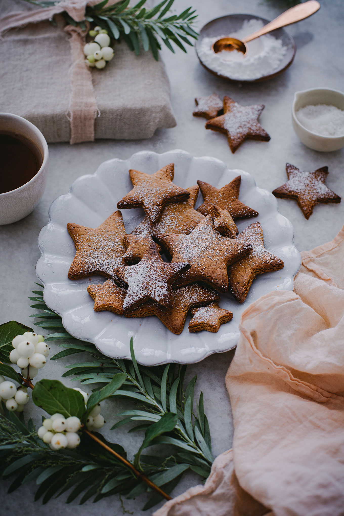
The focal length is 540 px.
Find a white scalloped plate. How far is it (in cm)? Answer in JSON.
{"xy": [151, 329], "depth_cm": 50.1}
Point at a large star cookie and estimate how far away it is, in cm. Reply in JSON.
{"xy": [205, 254], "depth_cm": 51.3}
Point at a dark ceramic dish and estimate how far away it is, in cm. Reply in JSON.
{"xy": [234, 27], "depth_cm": 72.0}
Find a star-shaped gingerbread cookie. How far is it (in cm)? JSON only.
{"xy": [179, 306], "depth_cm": 50.3}
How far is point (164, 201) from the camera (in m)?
0.550
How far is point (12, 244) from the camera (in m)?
0.583
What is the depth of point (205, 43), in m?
0.701
